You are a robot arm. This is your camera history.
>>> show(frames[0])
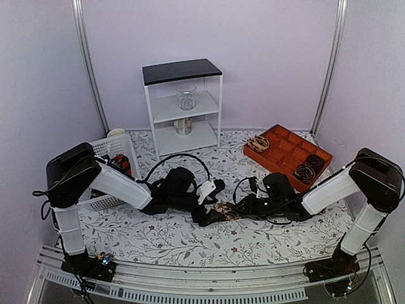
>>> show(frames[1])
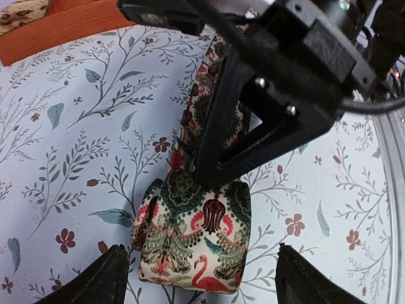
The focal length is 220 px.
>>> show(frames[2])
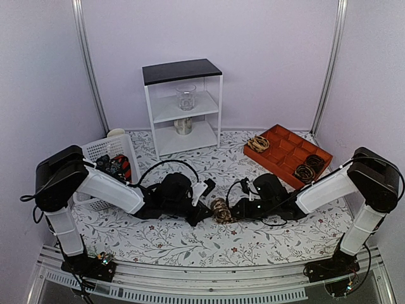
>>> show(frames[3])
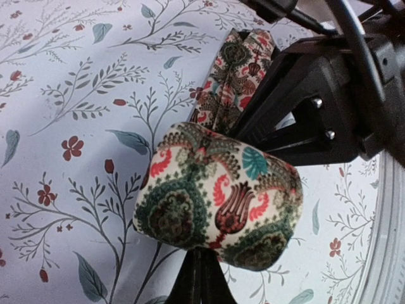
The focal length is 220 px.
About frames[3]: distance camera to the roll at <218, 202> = 0.076 m.
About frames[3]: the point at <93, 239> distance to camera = 0.109 m.
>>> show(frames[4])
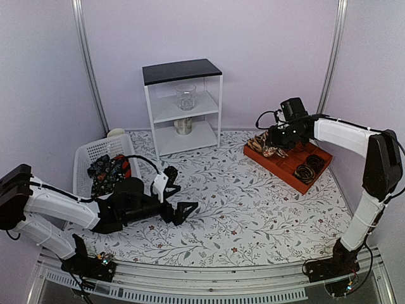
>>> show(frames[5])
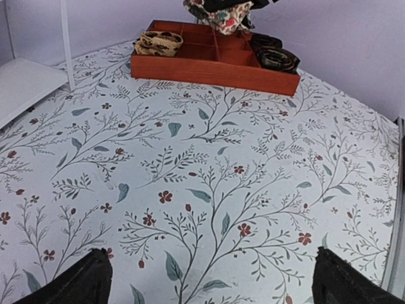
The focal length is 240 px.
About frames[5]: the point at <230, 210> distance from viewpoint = 0.273 m.
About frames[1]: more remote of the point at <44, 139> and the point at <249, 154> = The point at <44, 139>.
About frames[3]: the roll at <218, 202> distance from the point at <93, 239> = 0.084 m.
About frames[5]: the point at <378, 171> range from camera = 0.355 m.
